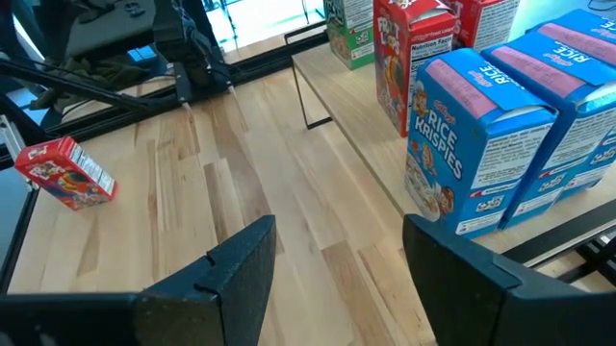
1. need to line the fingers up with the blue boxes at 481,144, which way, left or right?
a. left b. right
b
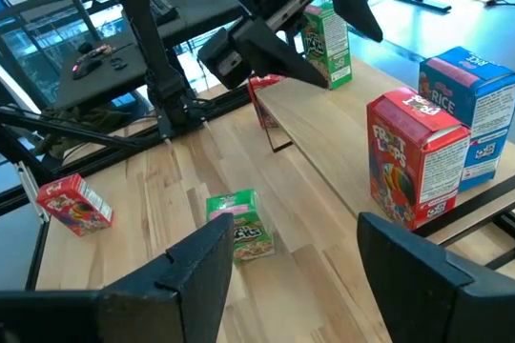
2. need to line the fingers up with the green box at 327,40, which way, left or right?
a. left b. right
b
